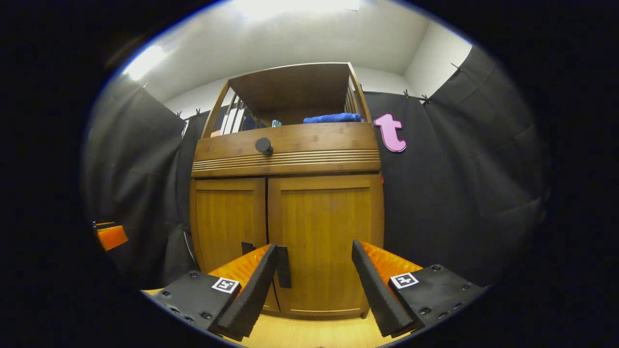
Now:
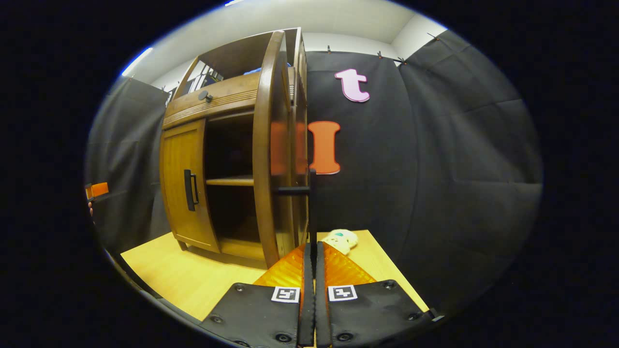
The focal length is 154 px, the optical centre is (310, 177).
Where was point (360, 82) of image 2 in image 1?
[396, 129]
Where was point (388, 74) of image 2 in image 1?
[417, 116]
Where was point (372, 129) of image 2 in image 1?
[412, 179]
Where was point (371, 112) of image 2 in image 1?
[408, 161]
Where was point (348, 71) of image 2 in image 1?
[385, 116]
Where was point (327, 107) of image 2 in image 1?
hidden
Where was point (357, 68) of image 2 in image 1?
[392, 113]
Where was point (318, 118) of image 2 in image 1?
hidden
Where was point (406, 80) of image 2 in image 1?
[434, 122]
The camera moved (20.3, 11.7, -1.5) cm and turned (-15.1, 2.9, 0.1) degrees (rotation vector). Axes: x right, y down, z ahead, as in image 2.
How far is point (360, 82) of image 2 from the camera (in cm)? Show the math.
Match in image 1: (396, 129)
Lens distortion: too large to triangulate
Depth by eye ≈ 76.7 cm
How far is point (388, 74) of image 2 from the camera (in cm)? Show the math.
Match in image 1: (417, 116)
Lens distortion: too large to triangulate
Depth by eye ≈ 74.5 cm
